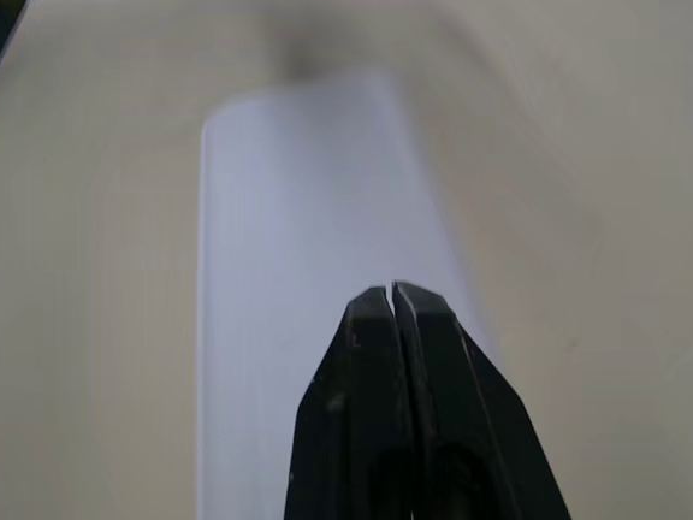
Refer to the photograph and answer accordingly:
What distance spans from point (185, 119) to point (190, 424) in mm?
146

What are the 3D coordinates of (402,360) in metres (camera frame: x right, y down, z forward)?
(0.008, 0.015, 0.071)

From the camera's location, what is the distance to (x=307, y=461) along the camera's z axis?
0.196 feet

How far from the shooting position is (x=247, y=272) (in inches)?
6.99

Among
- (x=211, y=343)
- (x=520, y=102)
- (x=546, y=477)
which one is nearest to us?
(x=546, y=477)

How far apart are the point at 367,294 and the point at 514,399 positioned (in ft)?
0.10

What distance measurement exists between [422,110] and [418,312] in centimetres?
15.1

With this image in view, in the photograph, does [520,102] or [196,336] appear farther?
[520,102]

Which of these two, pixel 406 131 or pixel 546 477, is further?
pixel 406 131

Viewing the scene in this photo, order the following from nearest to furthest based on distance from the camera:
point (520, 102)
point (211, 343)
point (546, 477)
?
1. point (546, 477)
2. point (211, 343)
3. point (520, 102)

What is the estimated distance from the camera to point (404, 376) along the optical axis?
0.07 metres

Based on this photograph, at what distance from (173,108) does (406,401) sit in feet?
0.71

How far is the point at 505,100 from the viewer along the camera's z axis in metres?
0.21

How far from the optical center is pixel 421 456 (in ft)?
0.20

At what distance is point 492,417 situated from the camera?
0.06 meters

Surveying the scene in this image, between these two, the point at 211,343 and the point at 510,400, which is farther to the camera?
the point at 211,343

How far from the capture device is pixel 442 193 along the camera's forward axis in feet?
0.60

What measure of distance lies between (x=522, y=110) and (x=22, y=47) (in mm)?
294

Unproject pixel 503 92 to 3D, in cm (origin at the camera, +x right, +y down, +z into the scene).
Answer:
(7.0, -7.5, 21.0)

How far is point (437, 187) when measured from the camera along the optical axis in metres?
0.18

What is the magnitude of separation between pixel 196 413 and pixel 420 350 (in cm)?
11.1

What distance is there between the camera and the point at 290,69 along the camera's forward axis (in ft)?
0.78

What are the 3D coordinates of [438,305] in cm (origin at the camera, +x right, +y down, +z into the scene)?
(1.5, 0.8, 8.0)
